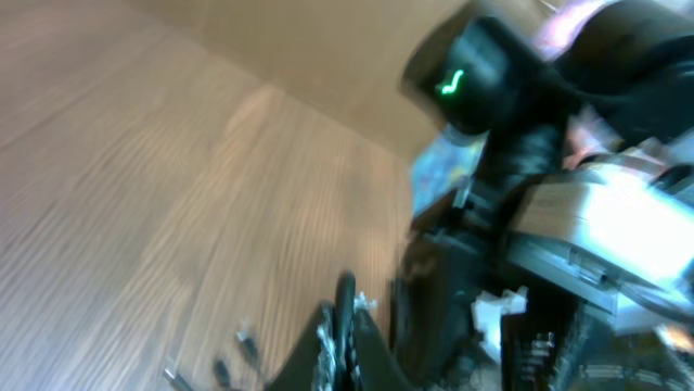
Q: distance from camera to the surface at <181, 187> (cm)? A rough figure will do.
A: It's about 53cm away.
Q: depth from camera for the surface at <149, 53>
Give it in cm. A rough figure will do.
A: I'd say 67cm.
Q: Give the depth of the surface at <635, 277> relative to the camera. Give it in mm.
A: I'd say 131mm.
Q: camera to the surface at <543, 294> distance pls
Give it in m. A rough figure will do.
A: It's about 0.18m away.
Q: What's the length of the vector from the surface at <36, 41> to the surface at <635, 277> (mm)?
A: My estimate is 788mm.
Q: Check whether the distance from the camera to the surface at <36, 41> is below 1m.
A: Yes
